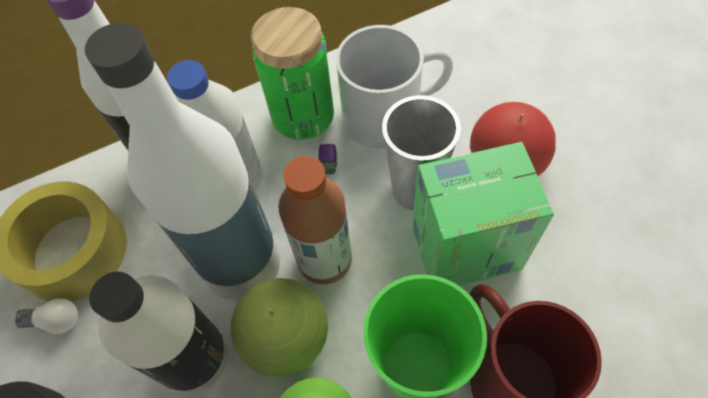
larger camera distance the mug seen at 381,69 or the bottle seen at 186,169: The mug
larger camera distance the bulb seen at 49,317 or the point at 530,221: The bulb seen at 49,317
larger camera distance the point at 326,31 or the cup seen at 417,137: The point at 326,31
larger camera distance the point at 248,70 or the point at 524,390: The point at 248,70
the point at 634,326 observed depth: 52.0 cm
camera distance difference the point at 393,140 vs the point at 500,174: 7.5 cm
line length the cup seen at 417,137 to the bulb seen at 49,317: 36.8 cm
